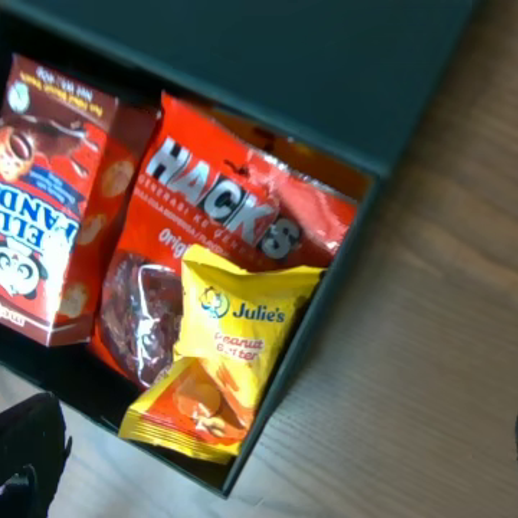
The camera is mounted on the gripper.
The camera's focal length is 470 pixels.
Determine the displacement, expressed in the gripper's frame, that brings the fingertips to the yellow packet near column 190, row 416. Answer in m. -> Go 0.046 m left, 0.095 m down and 0.103 m forward.
